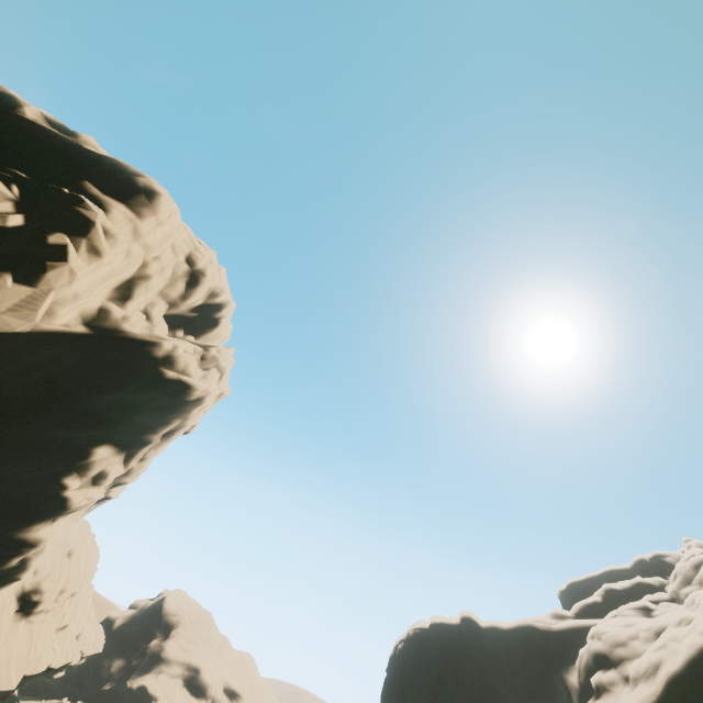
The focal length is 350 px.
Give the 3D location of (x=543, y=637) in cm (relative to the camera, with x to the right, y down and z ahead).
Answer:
(1846, 2755, 3384)

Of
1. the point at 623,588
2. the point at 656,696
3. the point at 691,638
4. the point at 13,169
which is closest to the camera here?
the point at 13,169

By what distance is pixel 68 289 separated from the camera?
2095 centimetres

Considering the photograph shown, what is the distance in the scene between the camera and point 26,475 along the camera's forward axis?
26.0 meters

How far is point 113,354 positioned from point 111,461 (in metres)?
11.1

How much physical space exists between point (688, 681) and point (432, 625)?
1115 inches

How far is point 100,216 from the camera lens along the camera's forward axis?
68.3ft

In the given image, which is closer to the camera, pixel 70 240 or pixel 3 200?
pixel 3 200

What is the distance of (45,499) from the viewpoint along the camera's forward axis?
27375 millimetres

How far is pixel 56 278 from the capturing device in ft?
64.9

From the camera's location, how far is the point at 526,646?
113 ft

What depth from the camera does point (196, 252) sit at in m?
31.0

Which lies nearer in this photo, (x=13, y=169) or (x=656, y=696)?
(x=13, y=169)

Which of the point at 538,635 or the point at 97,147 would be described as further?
the point at 538,635

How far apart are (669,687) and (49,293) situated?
141 ft

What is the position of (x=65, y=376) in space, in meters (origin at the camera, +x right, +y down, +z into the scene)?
(-19.88, 1.72, 24.42)

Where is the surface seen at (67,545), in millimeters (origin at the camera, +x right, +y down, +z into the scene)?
(-29561, 20184, 36594)

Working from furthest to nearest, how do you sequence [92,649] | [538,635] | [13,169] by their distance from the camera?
[92,649], [538,635], [13,169]

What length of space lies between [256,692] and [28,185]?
10603cm

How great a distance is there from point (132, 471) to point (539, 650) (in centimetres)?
4257

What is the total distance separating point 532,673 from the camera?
32750 millimetres

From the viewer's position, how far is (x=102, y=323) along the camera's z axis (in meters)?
24.8

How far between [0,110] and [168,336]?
16941 mm
